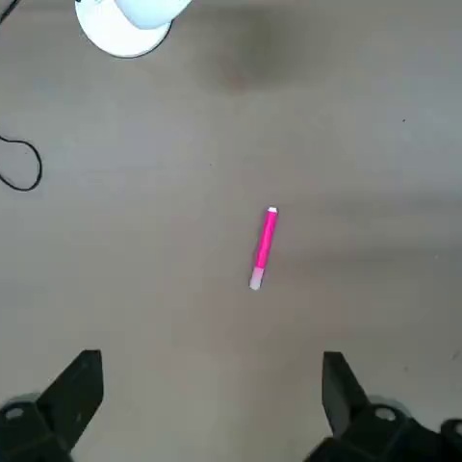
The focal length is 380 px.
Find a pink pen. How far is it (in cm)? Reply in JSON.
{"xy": [272, 212], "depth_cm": 57.2}
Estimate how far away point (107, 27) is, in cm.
53.0
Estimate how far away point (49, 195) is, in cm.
58.2
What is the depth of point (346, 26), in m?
0.537
